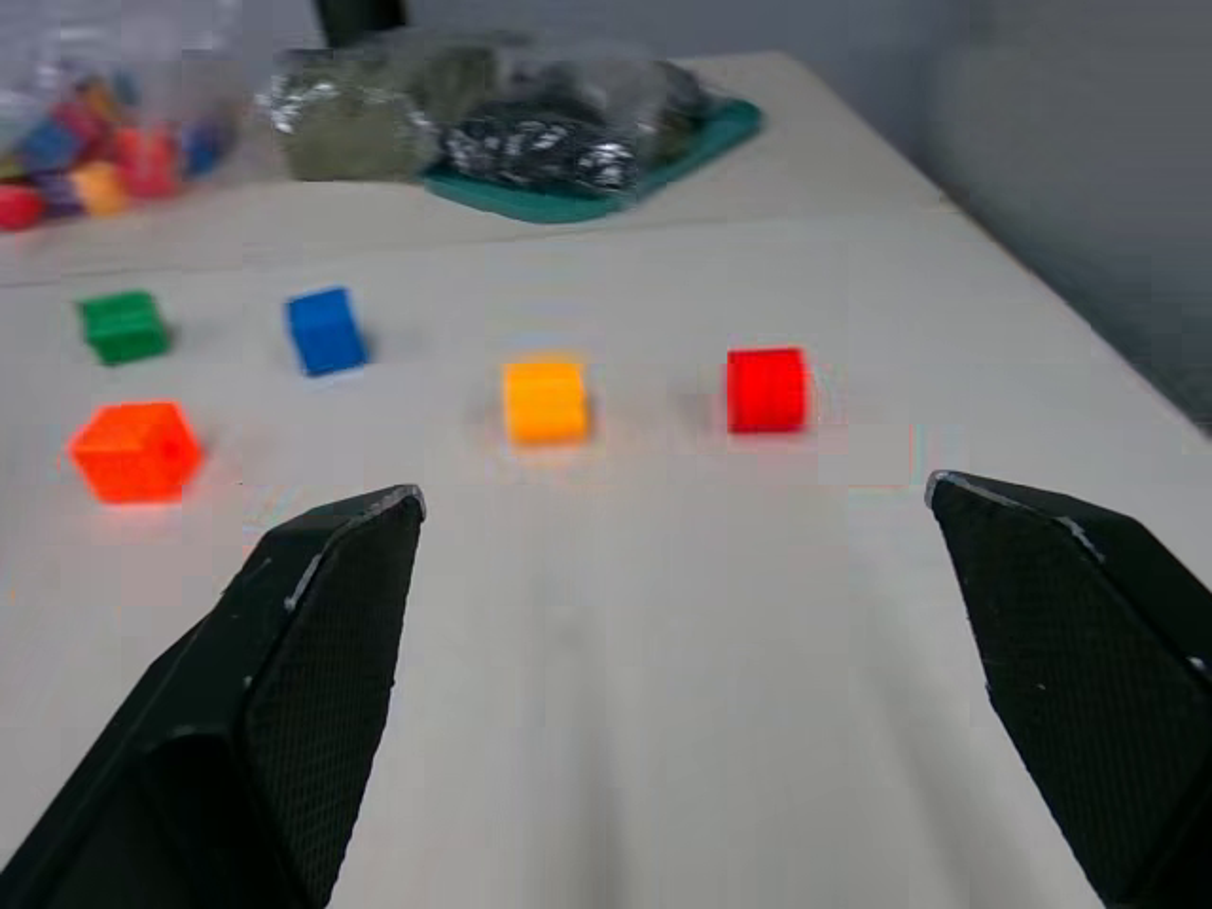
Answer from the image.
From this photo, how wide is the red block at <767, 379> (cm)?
About 2.9 centimetres.
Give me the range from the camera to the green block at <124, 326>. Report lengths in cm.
About 35.7 centimetres.
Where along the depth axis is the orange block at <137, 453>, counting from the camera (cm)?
About 26.5 centimetres.
